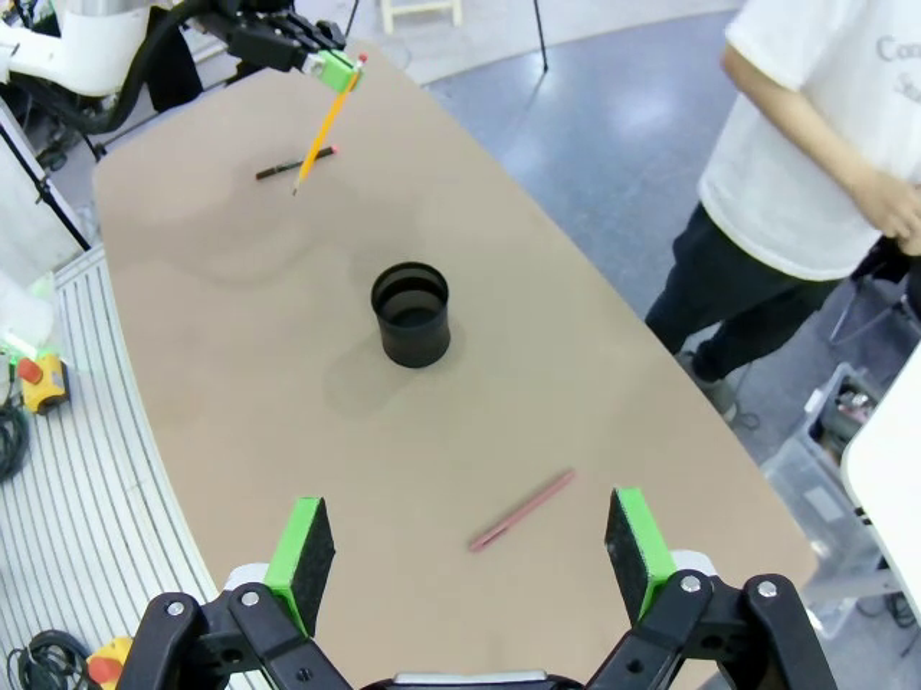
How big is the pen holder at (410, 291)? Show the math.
Real span ≈ 12.0 cm
Edges: (408, 262), (412, 367)
Apparent span = sqrt((412 - 408)^2 + (367 - 262)^2) = 105 px
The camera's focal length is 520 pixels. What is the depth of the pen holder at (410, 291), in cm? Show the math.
Depth = focal length * real span / apparent span = 520 * 12.0 / 105 = 59.4 cm
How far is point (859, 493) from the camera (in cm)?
53.0
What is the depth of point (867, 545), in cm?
125.8
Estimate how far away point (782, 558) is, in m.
0.504
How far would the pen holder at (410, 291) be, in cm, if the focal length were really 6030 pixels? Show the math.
Depth = focal length * real span / apparent span = 6030 * 12.0 / 105 = 689.1 cm
